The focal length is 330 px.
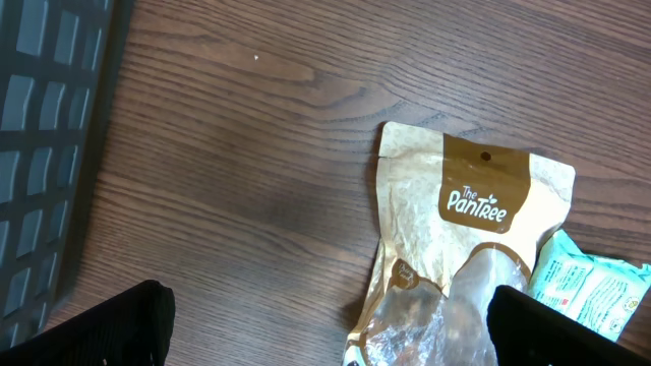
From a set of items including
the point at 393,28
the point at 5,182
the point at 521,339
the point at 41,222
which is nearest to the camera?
the point at 521,339

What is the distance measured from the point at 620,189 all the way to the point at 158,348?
0.325 meters

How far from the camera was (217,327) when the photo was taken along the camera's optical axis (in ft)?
0.902

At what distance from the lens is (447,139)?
0.774 feet

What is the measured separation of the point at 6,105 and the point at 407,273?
0.242m

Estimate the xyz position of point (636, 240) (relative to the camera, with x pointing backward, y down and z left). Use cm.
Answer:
(-26.2, 4.5, -24.8)

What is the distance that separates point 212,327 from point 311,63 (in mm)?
228

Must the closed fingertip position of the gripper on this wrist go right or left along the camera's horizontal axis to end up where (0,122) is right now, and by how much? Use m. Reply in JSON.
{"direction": "left", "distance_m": 0.145}

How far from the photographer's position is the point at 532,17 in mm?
238

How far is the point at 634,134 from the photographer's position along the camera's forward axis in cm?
25.0

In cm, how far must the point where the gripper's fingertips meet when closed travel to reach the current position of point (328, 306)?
18.9

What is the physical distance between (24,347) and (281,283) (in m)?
0.217

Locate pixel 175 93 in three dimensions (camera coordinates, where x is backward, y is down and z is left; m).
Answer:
(-0.246, -0.068, 0.114)

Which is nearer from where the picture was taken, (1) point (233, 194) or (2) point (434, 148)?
(2) point (434, 148)

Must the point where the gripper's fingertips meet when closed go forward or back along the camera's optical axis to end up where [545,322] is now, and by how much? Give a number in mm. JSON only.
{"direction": "back", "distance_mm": 24}

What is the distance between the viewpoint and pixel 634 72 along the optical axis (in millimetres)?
243

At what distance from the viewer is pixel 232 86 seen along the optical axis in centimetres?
24.5

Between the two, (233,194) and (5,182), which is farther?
(233,194)

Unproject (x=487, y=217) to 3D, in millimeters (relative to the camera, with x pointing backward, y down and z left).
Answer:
(-234, 23, -114)

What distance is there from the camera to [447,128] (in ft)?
0.819

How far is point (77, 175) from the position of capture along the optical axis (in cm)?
21.6

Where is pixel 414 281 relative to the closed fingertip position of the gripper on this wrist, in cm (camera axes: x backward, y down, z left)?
(-13.8, 3.5, -6.3)

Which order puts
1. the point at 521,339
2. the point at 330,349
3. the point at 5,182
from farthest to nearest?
the point at 330,349 > the point at 5,182 > the point at 521,339

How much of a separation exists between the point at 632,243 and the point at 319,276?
0.828 ft

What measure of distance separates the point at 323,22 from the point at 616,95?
0.741 feet

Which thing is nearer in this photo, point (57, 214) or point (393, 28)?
point (57, 214)

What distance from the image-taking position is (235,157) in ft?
0.831
